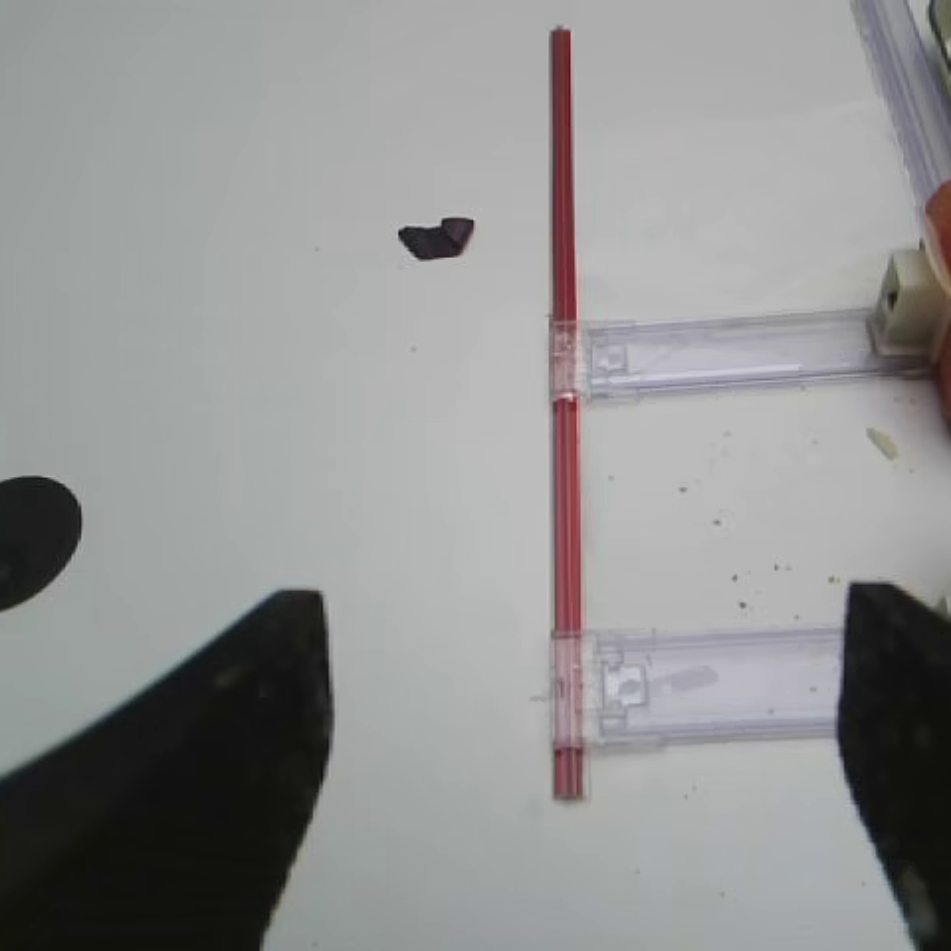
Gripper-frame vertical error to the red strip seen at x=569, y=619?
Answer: Go 4.1 inches down.
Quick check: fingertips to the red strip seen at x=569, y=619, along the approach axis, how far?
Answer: 6.8 inches ahead.
